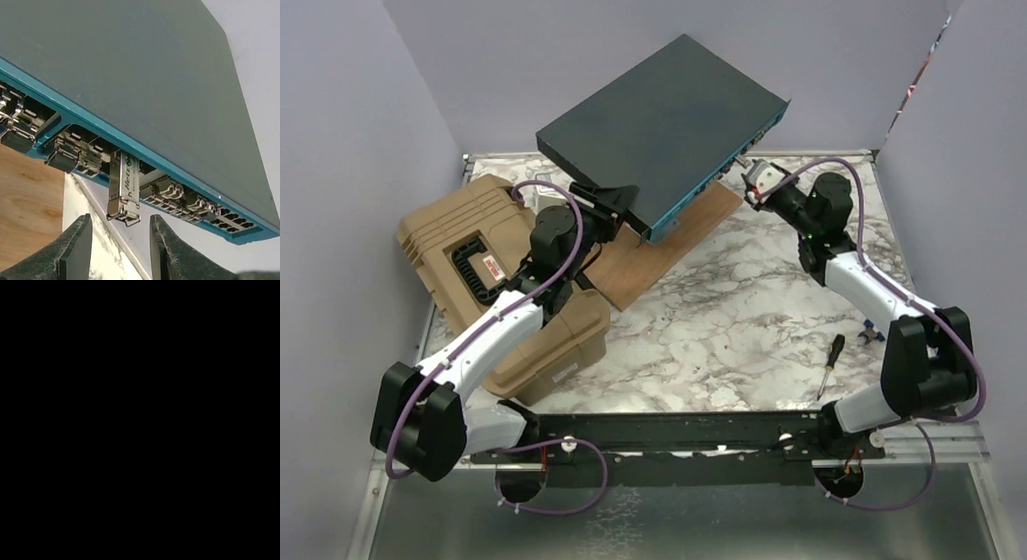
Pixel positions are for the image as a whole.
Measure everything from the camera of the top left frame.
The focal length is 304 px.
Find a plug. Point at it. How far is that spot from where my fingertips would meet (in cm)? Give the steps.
Where the fingertips would meet: at (121, 222), depth: about 14.9 cm
Plug: at (123, 191), depth: about 14.5 cm
Ahead = object depth - fingertip depth = 14.5 - 14.9 = -0.4 cm
Right of the fingertips: about 0.2 cm
Down from the fingertips: about -1.6 cm
Straight-line distance = sqrt(ahead^2 + right^2 + down^2) = sqrt((-0.4)^2 + 0.2^2 + (-1.6)^2) = 1.7 cm
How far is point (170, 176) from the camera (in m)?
0.178
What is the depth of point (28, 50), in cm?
11.5
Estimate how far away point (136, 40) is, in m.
0.191
